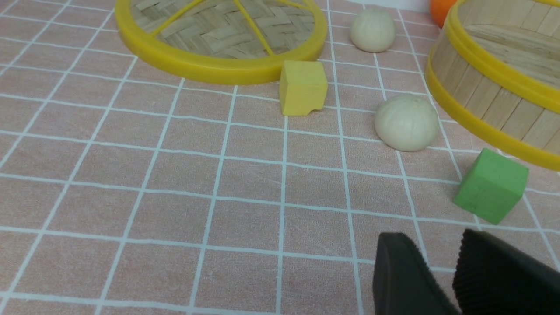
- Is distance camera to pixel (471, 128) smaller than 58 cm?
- Yes
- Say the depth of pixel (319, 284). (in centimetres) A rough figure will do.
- 24 cm, roughly.
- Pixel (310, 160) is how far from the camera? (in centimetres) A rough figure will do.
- Looks like 32 cm.
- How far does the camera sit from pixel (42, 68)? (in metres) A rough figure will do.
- Approximately 0.35 m.
